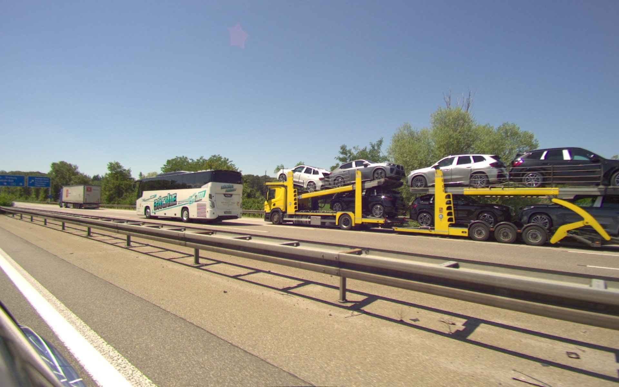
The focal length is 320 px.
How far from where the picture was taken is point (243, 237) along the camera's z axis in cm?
1312

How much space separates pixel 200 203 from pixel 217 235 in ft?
24.2

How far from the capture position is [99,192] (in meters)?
53.0

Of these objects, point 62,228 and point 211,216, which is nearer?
point 62,228

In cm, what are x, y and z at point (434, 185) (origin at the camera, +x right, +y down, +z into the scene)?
(702, -34, 1741)

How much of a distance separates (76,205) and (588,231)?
67.7 meters

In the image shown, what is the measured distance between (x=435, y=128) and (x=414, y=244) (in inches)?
787

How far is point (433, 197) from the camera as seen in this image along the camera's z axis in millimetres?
15584

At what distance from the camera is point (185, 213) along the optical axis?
21888 mm

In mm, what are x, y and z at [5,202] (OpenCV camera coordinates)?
(-27551, 928, 29611)

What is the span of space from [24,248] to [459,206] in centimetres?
1615

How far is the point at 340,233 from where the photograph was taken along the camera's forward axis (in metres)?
16.8

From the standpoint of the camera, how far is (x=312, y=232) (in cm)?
1693

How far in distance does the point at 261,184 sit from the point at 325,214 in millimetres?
4333

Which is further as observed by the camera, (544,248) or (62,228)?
(62,228)

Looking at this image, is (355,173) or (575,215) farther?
(355,173)

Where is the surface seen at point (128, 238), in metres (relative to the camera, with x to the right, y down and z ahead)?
(-6.61, 1.69, 12.04)

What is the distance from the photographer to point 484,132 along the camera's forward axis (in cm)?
2542

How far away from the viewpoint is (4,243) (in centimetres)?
1051

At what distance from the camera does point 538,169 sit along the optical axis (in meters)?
12.7

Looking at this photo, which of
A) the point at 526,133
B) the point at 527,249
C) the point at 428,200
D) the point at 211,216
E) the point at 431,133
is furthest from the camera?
the point at 431,133

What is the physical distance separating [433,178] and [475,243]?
505cm

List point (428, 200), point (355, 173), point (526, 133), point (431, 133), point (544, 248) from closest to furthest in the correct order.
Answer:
point (544, 248)
point (428, 200)
point (355, 173)
point (526, 133)
point (431, 133)
